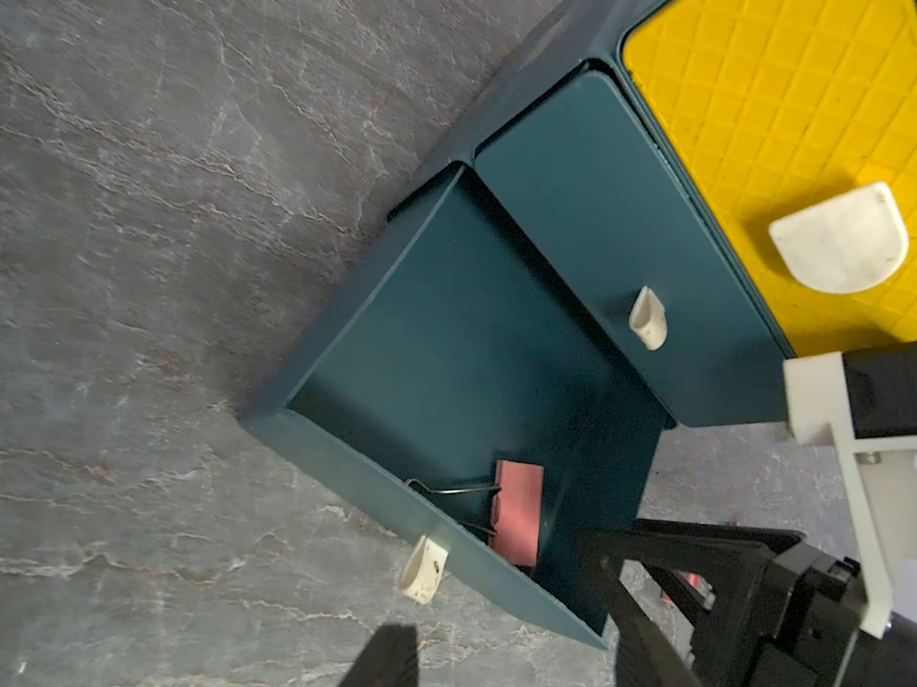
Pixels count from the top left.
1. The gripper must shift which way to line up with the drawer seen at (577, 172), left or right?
Right
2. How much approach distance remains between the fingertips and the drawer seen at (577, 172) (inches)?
Around 5.7 in
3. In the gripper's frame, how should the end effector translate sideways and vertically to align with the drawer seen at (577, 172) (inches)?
Right 1.0 in, up 2.2 in
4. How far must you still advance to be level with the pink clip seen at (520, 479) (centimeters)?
Around 17.1 cm
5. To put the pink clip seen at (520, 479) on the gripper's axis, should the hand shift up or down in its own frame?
Down
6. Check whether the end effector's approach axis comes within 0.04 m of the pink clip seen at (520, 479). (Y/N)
N
